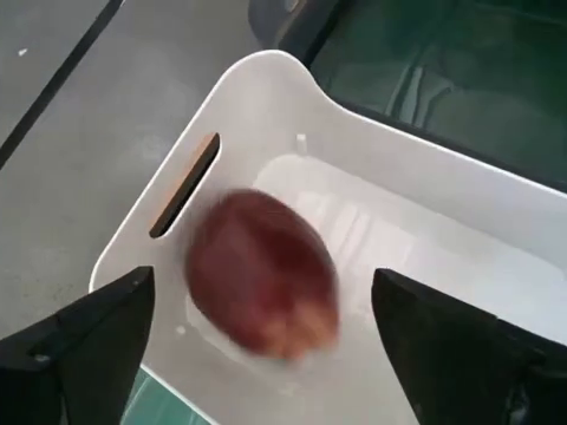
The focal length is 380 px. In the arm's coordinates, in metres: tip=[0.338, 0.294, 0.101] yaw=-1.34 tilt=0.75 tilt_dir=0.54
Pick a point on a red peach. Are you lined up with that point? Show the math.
Red peach: at (262, 274)
Where the gripper would land, going straight down: (291, 305)
Offset right in the image ~ -0.011 m
Offset up in the image ~ 0.013 m
Image right, in the arm's axes = (cos(yaw), sin(yaw)) = (cos(-1.34), sin(-1.34)) = (0.229, -0.973)
Image up, in the arm's axes = (-sin(yaw), cos(yaw)) = (0.973, 0.229)
Move = offset right * image right + offset up * image up = -0.011 * (0.229, -0.973) + 0.013 * (0.973, 0.229) = (0.010, 0.014) m
Target = tip + move = (0.338, 0.294) + (0.010, 0.014) = (0.348, 0.308) m
Length of the move = sqrt(0.010**2 + 0.014**2) = 0.017 m
Lined up (within 0.02 m)? 0.017 < 0.02, so yes
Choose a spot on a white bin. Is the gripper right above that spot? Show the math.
White bin: at (241, 82)
Where the gripper would land, going straight down: (291, 305)
Offset right in the image ~ -0.014 m
Offset up in the image ~ 0.098 m
Image right, in the arm's axes = (cos(yaw), sin(yaw)) = (cos(-1.34), sin(-1.34)) = (0.229, -0.973)
Image up, in the arm's axes = (-sin(yaw), cos(yaw)) = (0.973, 0.229)
Move = offset right * image right + offset up * image up = -0.014 * (0.229, -0.973) + 0.098 * (0.973, 0.229) = (0.092, 0.036) m
Target = tip + move = (0.338, 0.294) + (0.092, 0.036) = (0.430, 0.330) m
Length of the move = sqrt(0.092**2 + 0.036**2) = 0.099 m
Lined up (within 0.02 m)? 0.099 >= 0.02, so no
